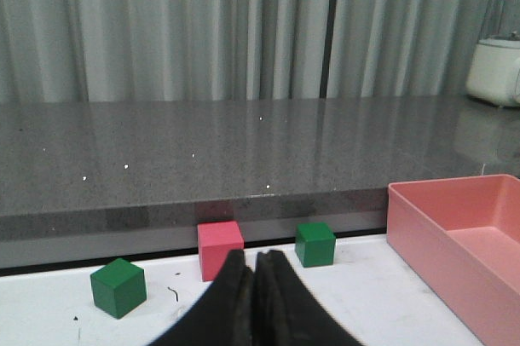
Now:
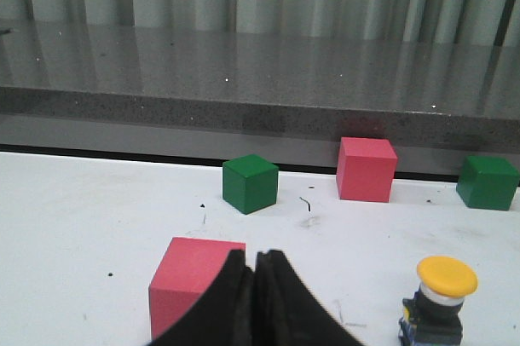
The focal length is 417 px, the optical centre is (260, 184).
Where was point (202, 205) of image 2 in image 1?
[75, 318]
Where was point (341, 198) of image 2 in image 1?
[204, 280]
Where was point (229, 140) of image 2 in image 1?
[94, 241]
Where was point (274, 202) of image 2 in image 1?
[145, 298]
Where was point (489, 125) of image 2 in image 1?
[311, 198]
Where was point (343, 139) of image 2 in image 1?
[199, 227]
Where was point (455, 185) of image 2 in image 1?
[294, 246]
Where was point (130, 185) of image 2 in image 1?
out of view
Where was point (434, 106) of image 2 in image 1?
[269, 187]
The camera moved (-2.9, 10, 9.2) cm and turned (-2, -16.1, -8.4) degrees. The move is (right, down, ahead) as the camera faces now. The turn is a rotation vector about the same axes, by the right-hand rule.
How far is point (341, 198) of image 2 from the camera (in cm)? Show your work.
Match in image 1: (204, 280)
Lens distortion: small
Corrected for the turn = (204, 280) rotated by (2, 16.1, 8.4) degrees = (309, 264)
Parallax in y = 264 - 198 = 66 px
Pixels from centre = 264 - 184 = 80 px
Depth = (focal length * move down - pixels from centre * move ahead) / parallax = (417 * 10 - 80 * 9.2) / 66 = (4170 - 736) / 66 = 3434 / 66 = 52.0 cm
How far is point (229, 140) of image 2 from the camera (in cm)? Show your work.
Match in image 1: (94, 241)
Lens distortion: small
Corrected for the turn = (94, 241) rotated by (2, 16.1, 8.4) degrees = (214, 208)
Parallax in y = 208 - 140 = 68 px
Pixels from centre = 208 - 184 = 24 px
Depth = (focal length * move down - pixels from centre * move ahead) / parallax = (417 * 10 - 24 * 9.2) / 68 = (4170 - 220.8) / 68 = 3949.2 / 68 = 58.1 cm
